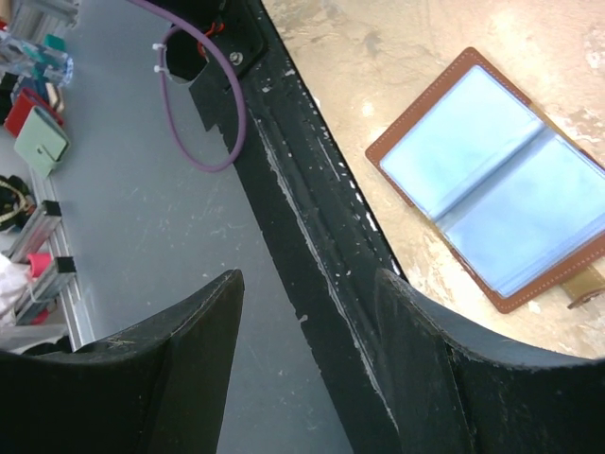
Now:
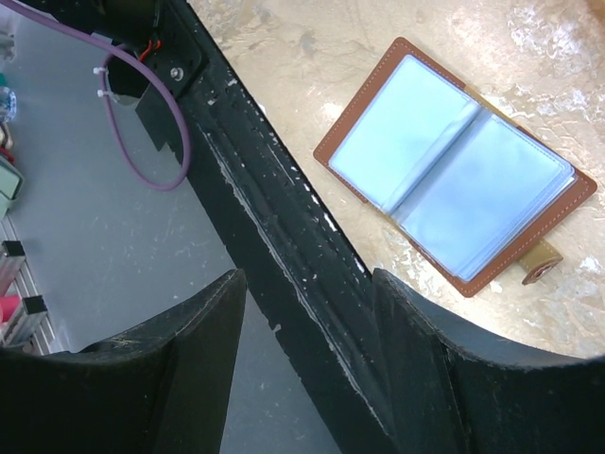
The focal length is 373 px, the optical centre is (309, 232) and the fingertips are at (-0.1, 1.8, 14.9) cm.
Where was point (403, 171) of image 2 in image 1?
[454, 181]
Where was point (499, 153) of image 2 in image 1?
[557, 174]
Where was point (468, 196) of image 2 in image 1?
[518, 213]
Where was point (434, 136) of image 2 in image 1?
[491, 150]
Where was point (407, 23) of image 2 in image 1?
[478, 33]
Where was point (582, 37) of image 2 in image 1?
out of view
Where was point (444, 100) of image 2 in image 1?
[508, 115]
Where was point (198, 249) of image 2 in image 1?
[234, 231]
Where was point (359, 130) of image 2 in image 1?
[415, 135]
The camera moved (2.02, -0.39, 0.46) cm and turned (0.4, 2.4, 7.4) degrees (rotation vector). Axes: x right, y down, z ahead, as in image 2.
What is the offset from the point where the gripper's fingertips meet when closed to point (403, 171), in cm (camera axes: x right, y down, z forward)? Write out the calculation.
Same point in image 1: (454, 181)
Lens distortion: small
With the camera's turn undone = (454, 181) rotated by (-0.4, -2.4, -7.4) degrees = (429, 167)
Parallax in x = 429 - 403 = 26 px
Pixels from centre = 429 - 309 = 120 px
Depth = (focal length * move right - pixels from centre * move ahead) / parallax = (373 * 2.02 - 120 * 0.46) / 26 = (753.46 - 55.2) / 26 = 698.26 / 26 = 26.9 cm
Right of the camera = (x - centre x) * depth / focal length = (403 - 309) * 26.9 / 373 = 6.8 cm
Down from the camera = (y - centre y) * depth / focal length = (171 - 232) * 26.9 / 373 = -4.4 cm
From the fingertips = (right, down, depth) - fingertips = (6.8, -4.4, 26.9) - (-0.1, 1.8, 14.9) = (6.9, -6.2, 12.0) cm
Between the fingers? no
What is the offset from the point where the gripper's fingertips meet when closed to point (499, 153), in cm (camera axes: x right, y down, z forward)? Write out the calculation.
Same point in image 1: (557, 174)
Lens distortion: small
With the camera's turn undone = (557, 174) rotated by (-0.4, -2.4, -7.4) degrees = (526, 149)
Parallax in x = 526 - 499 = 27 px
Pixels from centre = 526 - 309 = 217 px
Depth = (focal length * move right - pixels from centre * move ahead) / parallax = (373 * 2.02 - 217 * 0.46) / 27 = (753.46 - 99.82) / 27 = 653.64 / 27 = 24.2 cm
Right of the camera = (x - centre x) * depth / focal length = (499 - 309) * 24.2 / 373 = 12.3 cm
Down from the camera = (y - centre y) * depth / focal length = (153 - 232) * 24.2 / 373 = -5.1 cm
From the fingertips = (right, down, depth) - fingertips = (12.3, -5.1, 24.2) - (-0.1, 1.8, 14.9) = (12.4, -6.9, 9.3) cm
Between the fingers? no
